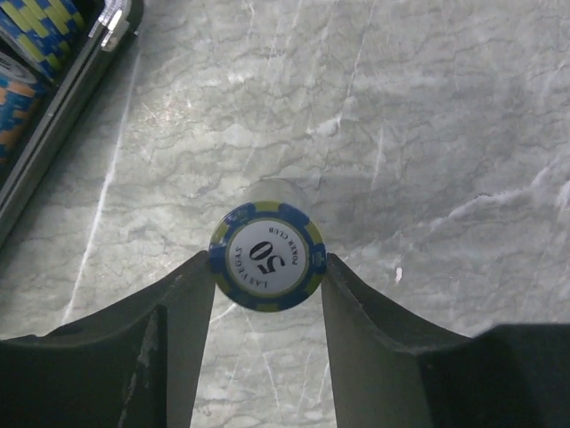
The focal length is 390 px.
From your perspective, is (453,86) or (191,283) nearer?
(191,283)

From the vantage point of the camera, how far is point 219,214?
19.5cm

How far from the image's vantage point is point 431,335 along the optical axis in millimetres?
72

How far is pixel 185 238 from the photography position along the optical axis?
197mm

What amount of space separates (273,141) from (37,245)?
0.442 ft

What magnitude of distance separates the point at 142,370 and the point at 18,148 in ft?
0.434

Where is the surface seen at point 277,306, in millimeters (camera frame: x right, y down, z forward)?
(-3, 32, 133)

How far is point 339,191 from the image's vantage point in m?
0.191

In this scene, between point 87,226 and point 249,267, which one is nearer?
point 249,267

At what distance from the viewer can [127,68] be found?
0.587 feet

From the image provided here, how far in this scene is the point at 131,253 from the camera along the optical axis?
0.655 ft

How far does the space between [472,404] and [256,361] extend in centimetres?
18.9

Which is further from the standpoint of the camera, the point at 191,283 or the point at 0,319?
the point at 0,319

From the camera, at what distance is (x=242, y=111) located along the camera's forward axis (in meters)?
0.183

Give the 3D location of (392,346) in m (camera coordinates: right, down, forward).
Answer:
(0.017, 0.021, 0.062)

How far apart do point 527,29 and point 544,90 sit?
0.029 m

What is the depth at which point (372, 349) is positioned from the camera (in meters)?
0.064

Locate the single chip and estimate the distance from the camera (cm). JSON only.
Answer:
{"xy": [268, 256], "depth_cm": 13.0}
